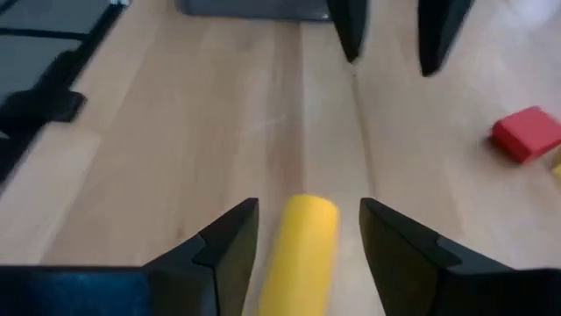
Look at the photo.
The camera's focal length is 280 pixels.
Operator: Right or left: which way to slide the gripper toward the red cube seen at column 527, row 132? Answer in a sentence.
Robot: From the hand's current position, the red cube seen at column 527, row 132 is to the right.
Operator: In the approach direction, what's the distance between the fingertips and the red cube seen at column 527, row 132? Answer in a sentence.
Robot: Projected onto the approach axis, the distance from the fingertips to the red cube seen at column 527, row 132 comes to 82 millimetres.
